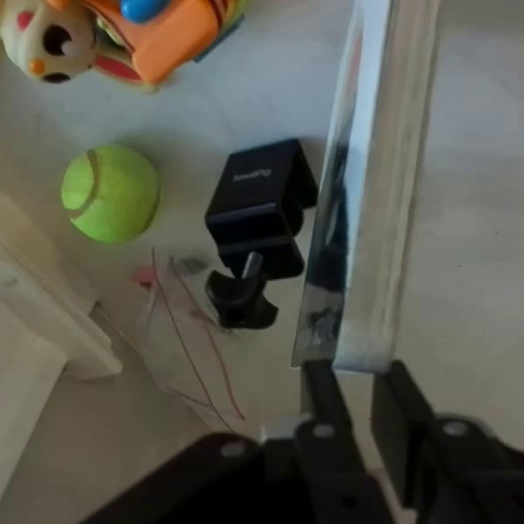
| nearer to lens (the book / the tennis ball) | The book. |
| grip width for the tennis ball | 6.4 centimeters. |
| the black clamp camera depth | 36.7 centimeters. |
